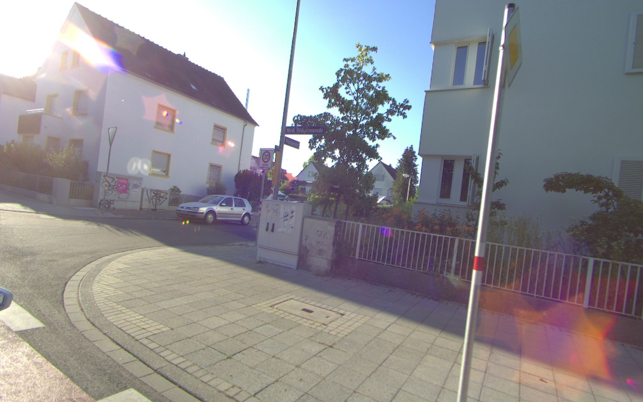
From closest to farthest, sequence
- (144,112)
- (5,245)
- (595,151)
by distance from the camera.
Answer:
(5,245), (595,151), (144,112)

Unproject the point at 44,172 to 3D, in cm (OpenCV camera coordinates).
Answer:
(-1309, -169, 1553)

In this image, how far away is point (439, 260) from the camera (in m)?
6.35

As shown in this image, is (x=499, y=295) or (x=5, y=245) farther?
(x=5, y=245)

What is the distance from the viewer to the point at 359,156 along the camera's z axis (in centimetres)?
756

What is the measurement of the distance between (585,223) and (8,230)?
12464 mm

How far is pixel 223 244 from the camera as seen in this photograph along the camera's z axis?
1107 cm

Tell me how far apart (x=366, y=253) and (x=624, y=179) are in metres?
5.45

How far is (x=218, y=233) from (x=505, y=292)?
10248mm

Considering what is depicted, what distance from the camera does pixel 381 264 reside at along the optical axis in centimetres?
665

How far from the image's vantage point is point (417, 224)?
7410 mm

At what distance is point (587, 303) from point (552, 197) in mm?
3187

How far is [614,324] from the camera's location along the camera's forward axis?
4.73 metres

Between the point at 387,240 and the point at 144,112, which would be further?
the point at 144,112

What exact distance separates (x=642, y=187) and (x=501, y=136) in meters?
6.59

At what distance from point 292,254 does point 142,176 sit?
1758 centimetres

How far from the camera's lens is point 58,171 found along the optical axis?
1481cm

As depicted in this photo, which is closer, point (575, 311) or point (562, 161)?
point (575, 311)

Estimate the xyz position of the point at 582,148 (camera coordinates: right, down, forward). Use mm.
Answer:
(5662, -1285, 7195)

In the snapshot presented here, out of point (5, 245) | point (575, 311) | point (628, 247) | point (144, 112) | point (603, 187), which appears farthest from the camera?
point (144, 112)

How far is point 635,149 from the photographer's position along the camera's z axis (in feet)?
22.1

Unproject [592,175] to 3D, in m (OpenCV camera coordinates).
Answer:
(5.77, -0.71, 7.08)

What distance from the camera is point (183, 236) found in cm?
1121
